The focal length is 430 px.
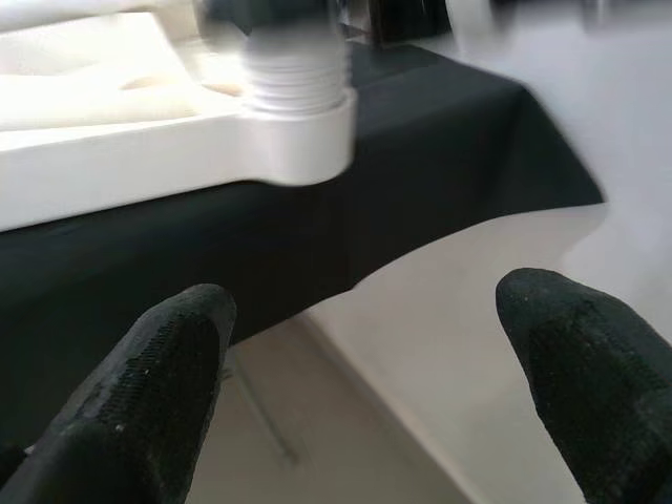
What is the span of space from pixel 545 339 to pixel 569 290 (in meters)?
0.010

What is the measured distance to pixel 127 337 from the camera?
0.237ft

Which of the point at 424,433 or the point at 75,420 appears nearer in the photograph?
the point at 75,420

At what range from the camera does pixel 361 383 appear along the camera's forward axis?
2.844 feet

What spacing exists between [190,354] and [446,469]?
0.850m

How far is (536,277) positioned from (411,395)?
78.3 centimetres

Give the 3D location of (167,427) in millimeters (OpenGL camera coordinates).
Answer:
(-27, -27, -66)

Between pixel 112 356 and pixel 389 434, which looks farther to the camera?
pixel 389 434

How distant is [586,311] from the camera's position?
7.3cm

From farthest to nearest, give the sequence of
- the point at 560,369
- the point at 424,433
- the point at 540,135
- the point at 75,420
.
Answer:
the point at 424,433, the point at 540,135, the point at 560,369, the point at 75,420

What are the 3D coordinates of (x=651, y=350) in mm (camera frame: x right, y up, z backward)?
(46, -15, -63)

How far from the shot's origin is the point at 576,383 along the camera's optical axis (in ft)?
0.240

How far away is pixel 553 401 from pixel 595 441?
0.011 metres

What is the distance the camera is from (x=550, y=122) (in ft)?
1.006

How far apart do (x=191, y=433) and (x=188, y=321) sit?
0.019 meters

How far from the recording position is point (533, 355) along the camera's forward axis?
8.6cm

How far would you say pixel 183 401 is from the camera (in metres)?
0.073

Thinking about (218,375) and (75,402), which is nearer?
(75,402)

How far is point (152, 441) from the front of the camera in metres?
0.062

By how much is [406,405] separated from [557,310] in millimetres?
810

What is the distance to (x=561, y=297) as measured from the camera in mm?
80

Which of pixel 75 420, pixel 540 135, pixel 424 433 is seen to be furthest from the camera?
pixel 424 433

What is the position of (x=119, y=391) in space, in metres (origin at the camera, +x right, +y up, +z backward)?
(-0.031, -0.020, -0.061)
